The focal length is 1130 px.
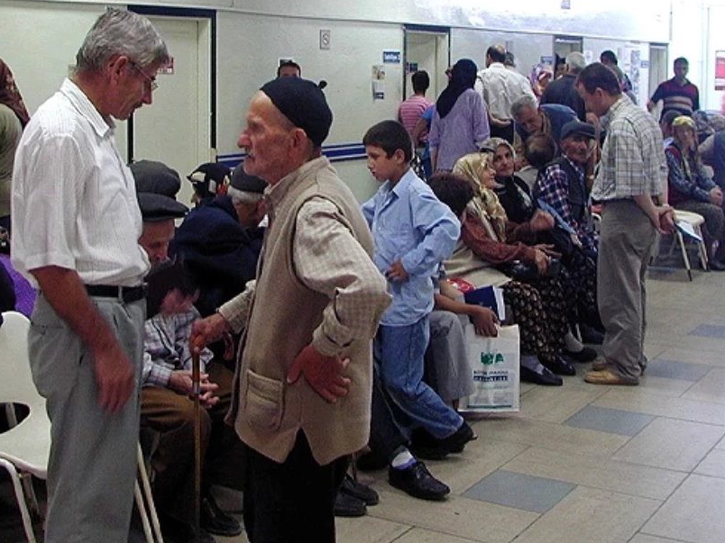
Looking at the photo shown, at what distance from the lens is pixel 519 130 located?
8.66m

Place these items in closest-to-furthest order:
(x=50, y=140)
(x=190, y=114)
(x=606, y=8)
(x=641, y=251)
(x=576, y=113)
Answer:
(x=50, y=140)
(x=641, y=251)
(x=190, y=114)
(x=576, y=113)
(x=606, y=8)

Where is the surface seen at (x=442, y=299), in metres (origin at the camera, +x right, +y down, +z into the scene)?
(0.37, 0.13, 5.32)

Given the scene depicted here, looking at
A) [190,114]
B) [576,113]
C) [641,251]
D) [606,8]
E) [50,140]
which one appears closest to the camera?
[50,140]

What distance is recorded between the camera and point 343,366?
2536mm

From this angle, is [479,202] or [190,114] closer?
[479,202]

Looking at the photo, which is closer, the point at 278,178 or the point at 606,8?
the point at 278,178

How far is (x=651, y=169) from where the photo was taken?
229 inches

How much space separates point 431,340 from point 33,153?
2.84 m

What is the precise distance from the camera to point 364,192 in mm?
10444

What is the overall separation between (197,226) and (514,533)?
160cm

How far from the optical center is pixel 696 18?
62.8 feet

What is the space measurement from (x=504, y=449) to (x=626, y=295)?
1381 mm

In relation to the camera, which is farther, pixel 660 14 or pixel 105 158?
pixel 660 14

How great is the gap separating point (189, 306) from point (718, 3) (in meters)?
17.1

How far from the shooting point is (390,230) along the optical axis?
4756 mm

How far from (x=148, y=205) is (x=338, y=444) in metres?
1.28

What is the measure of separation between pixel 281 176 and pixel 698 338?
5.25m

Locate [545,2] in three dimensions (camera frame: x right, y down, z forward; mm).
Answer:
(2244, -3318, 13999)

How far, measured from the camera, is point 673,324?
7678 mm

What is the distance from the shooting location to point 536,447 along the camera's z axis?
510 centimetres

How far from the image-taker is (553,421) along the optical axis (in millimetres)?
5504

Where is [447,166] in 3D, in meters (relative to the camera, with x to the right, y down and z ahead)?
(0.68, -0.84, 9.03)
